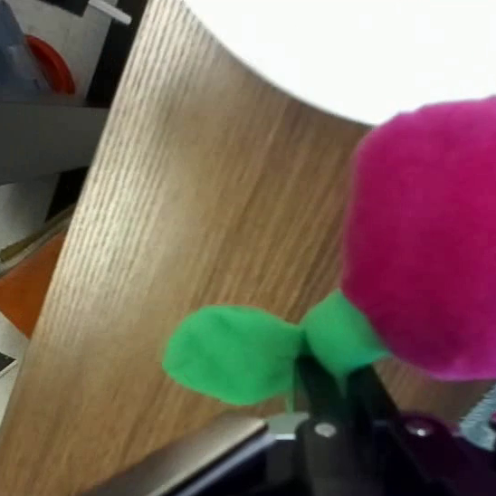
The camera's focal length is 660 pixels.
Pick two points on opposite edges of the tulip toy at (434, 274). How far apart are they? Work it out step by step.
Physical size: about 5.5 cm
Edge pixels: (386, 122), (467, 379)
Size in the image = sqrt((467 - 386)^2 + (379 - 122)^2) = 269 px
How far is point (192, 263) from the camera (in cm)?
29.6
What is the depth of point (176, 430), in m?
0.32
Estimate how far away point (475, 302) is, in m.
0.13
